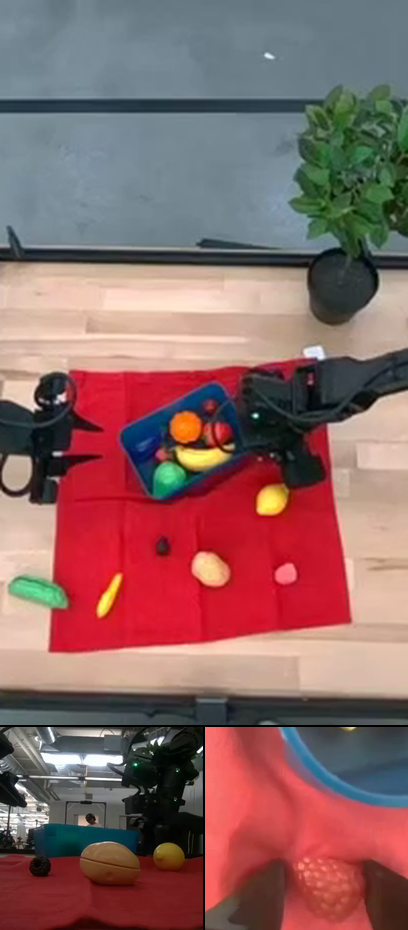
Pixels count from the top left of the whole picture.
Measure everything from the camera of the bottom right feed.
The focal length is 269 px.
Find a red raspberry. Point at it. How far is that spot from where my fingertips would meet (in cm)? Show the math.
Where the fingertips would meet: pixel (317, 875), depth ≈ 10.9 cm
Red raspberry: pixel (328, 885), depth ≈ 10.0 cm
Forward = object depth − fingertip depth = 10.0 − 10.9 = -0.9 cm
Right of the fingertips ≈ 0.3 cm
Down from the fingertips ≈ 0.3 cm
Straight-line distance = √(forward² + right² + down²) = √((-0.9)² + 0.3² + 0.3²) = 1.0 cm
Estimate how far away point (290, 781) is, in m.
0.103
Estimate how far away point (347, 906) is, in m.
0.102
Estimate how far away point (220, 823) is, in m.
0.102
